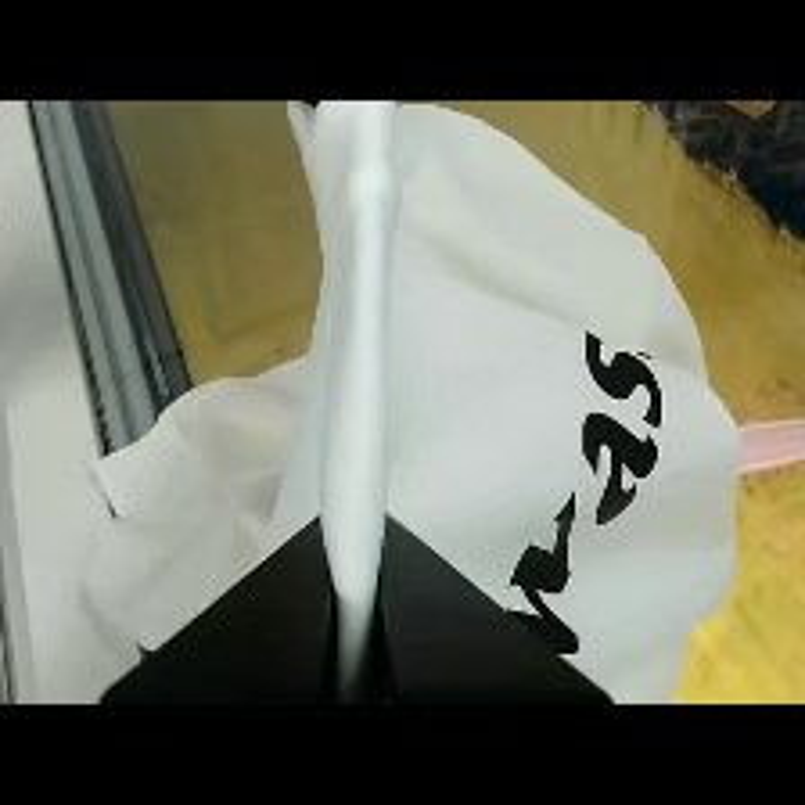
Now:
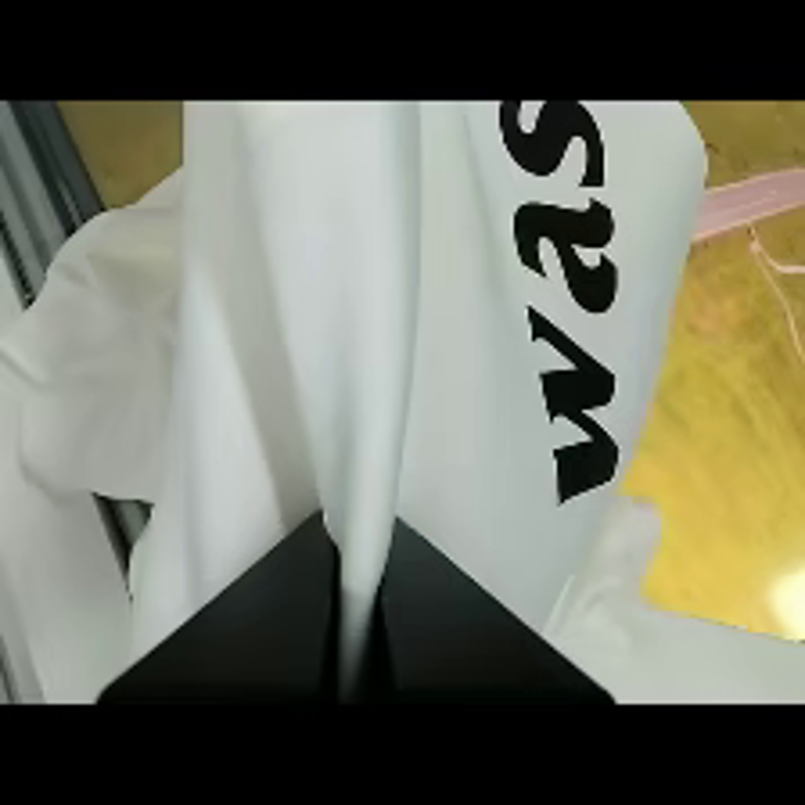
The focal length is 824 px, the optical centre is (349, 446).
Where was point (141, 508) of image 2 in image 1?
hidden
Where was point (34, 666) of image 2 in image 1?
out of view
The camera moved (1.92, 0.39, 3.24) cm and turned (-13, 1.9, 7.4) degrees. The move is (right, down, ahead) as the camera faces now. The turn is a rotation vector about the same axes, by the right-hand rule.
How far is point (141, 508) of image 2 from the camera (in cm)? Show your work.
Same point in image 1: hidden, so can't triangulate
Depth by eye ≈ 45.6 cm
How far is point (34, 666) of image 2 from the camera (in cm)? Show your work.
Same point in image 1: out of view, so can't triangulate
Depth by eye ≈ 44.8 cm
